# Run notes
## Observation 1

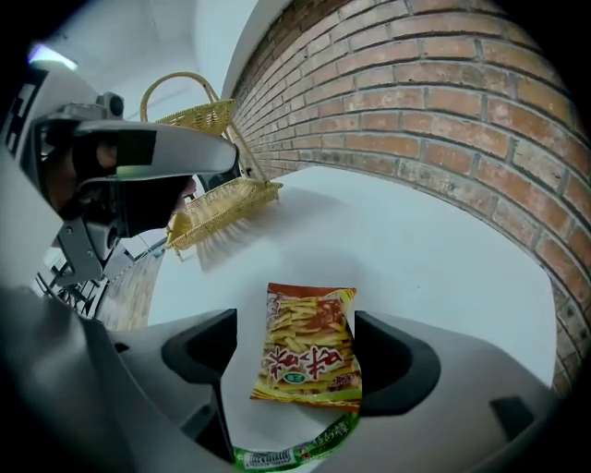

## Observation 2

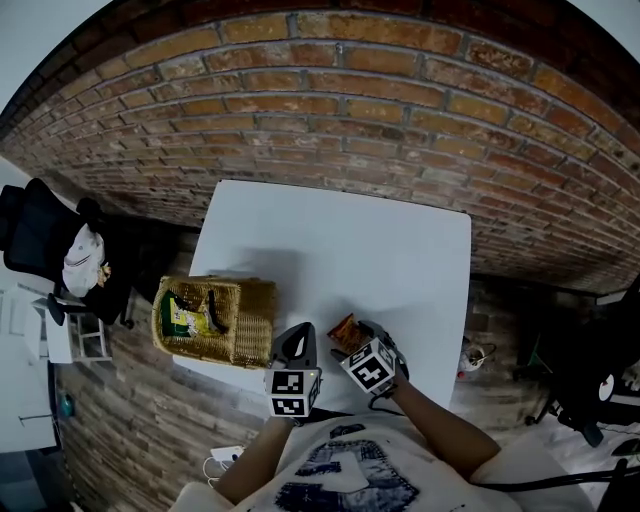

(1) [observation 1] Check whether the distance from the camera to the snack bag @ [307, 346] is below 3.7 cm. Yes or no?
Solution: No
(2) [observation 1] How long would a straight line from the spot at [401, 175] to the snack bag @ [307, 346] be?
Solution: The estimated distance from the snack bag @ [307, 346] to the spot at [401, 175] is 42.6 cm.
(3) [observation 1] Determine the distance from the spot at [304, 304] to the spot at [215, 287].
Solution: In the real scene, the spot at [304, 304] and the spot at [215, 287] are separated by 13.6 cm, point to point.
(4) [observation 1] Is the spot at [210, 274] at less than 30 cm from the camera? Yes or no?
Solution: Yes
